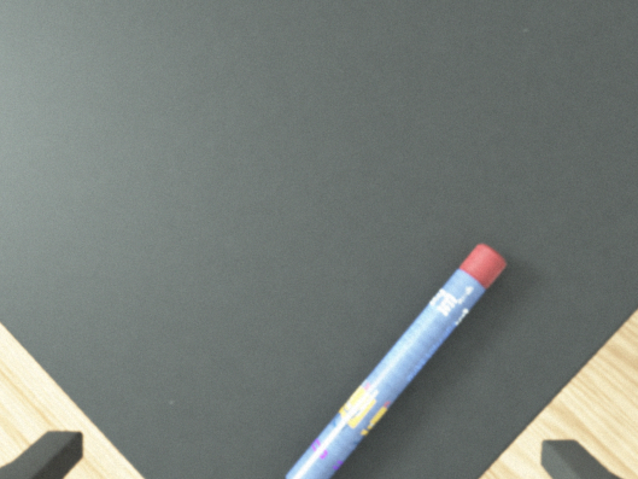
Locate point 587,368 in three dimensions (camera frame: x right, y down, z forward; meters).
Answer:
(0.465, 0.223, 0.972)

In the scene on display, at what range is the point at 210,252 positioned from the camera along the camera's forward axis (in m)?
0.215

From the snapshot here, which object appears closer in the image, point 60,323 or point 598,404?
point 60,323

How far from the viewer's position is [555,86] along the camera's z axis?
8.28 inches

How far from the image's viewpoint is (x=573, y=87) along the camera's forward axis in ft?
0.688

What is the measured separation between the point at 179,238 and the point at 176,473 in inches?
3.41

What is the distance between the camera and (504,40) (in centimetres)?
21.4

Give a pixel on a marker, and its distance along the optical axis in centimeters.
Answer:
(388,379), 19.2 centimeters

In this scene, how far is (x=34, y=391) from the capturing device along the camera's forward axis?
1.062 m

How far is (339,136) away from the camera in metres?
0.216

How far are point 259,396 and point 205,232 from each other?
0.212 ft

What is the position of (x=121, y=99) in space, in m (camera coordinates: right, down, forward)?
(-0.078, -0.055, 0.226)

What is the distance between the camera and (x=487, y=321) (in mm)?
202

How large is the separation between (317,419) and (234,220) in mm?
80

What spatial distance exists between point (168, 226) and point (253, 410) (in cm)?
7.7

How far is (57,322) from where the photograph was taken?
0.218 m
